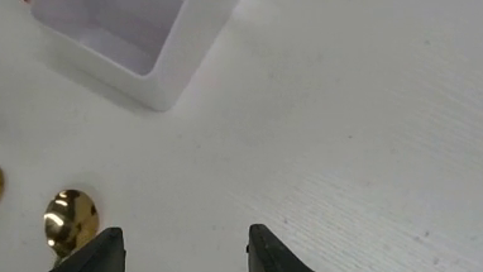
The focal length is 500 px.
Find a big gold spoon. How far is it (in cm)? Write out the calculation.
Position in the image: (70, 219)
Edge pixels: (46, 237), (93, 202)
Size in pixels = sqrt((93 - 46)**2 + (237 - 202)**2) = 59 px
Actual size ~ 4.1 cm
Depth = focal length * actual size / size in pixels = 500 * 4.1 / 59 = 34.7 cm
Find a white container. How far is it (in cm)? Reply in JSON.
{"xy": [118, 27], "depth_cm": 36.0}
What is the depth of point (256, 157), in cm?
35.3
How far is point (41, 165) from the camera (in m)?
0.366
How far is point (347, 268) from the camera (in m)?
0.334
